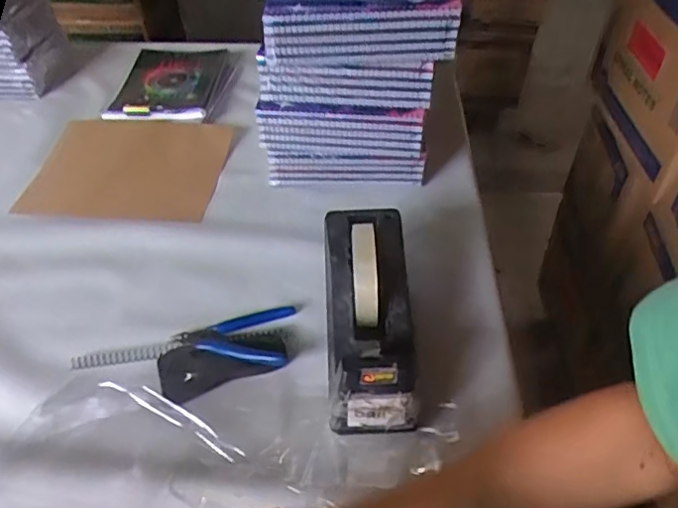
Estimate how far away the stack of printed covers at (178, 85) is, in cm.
92.8
